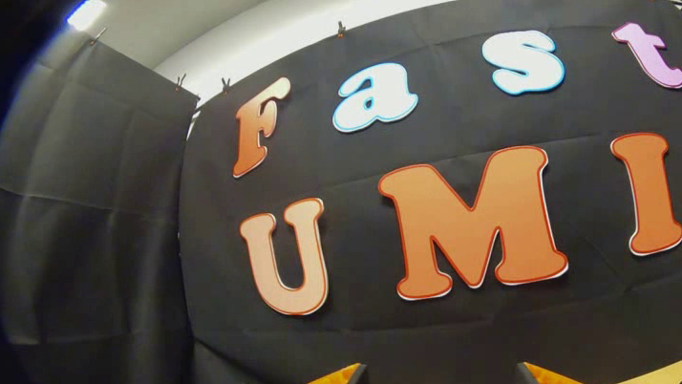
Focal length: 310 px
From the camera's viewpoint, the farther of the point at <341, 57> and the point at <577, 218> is the point at <341, 57>.
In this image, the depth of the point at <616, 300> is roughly 16.0 in.
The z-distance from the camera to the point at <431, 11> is 33.1 in.
